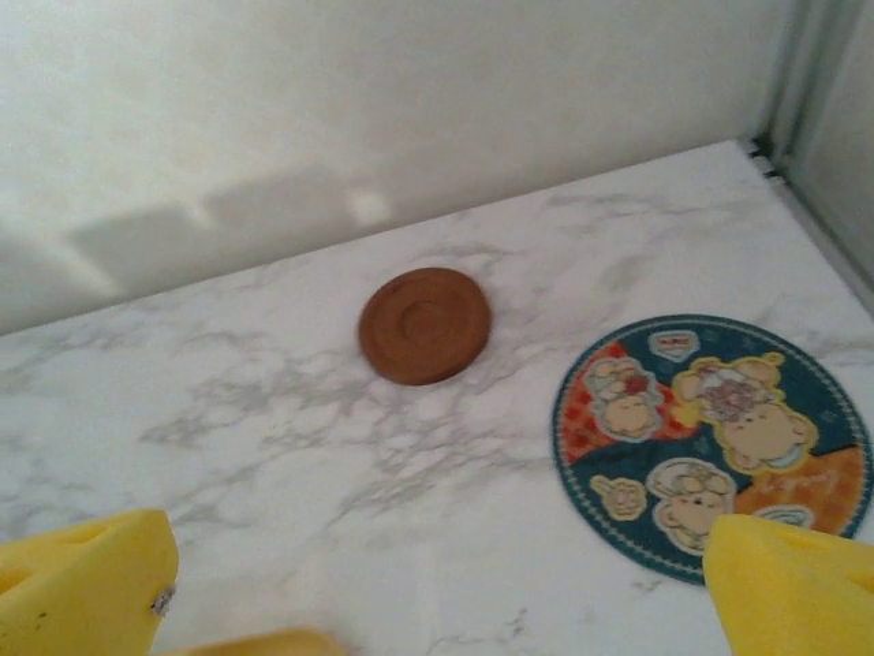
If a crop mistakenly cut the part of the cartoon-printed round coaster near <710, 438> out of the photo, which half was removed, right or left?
right
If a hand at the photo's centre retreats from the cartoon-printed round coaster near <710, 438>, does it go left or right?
left
